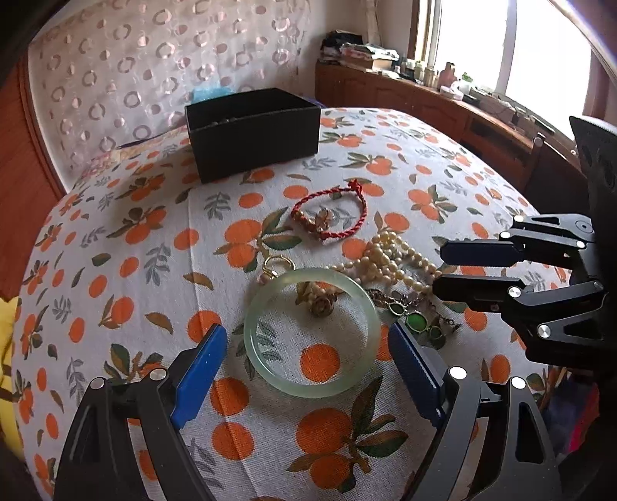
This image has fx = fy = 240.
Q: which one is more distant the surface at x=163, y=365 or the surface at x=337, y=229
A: The more distant is the surface at x=337, y=229.
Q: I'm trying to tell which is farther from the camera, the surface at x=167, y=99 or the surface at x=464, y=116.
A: The surface at x=167, y=99, I'd say.
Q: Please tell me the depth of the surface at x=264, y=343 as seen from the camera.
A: The camera is 11.9 cm from the surface at x=264, y=343.
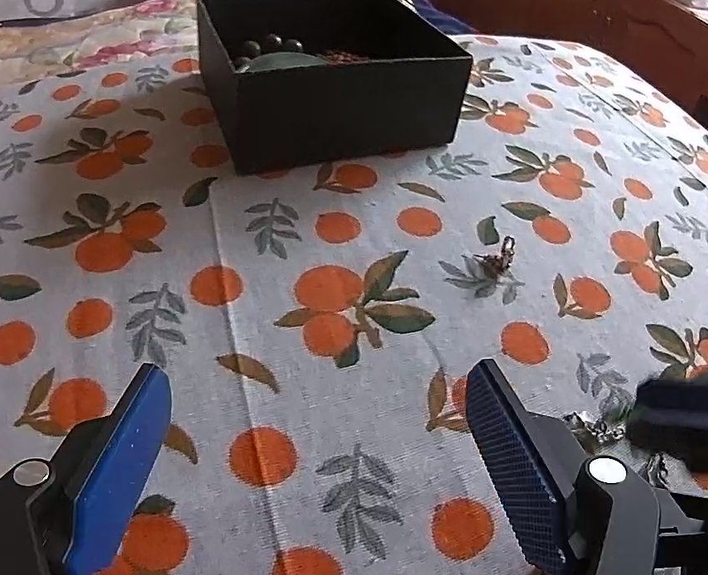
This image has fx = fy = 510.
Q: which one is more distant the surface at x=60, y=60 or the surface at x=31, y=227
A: The more distant is the surface at x=60, y=60.
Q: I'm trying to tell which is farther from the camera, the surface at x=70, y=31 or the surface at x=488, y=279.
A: The surface at x=70, y=31, I'd say.
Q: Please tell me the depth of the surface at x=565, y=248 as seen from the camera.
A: The camera is 23.7 cm from the surface at x=565, y=248.
